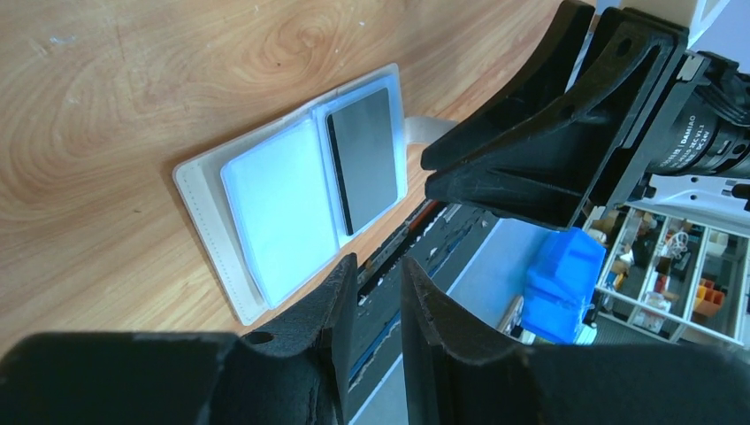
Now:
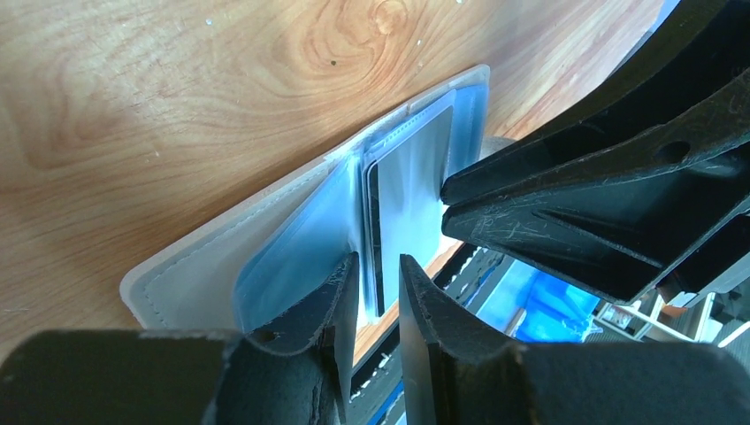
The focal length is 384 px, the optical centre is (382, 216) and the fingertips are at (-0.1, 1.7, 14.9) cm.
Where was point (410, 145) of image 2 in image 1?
[359, 109]
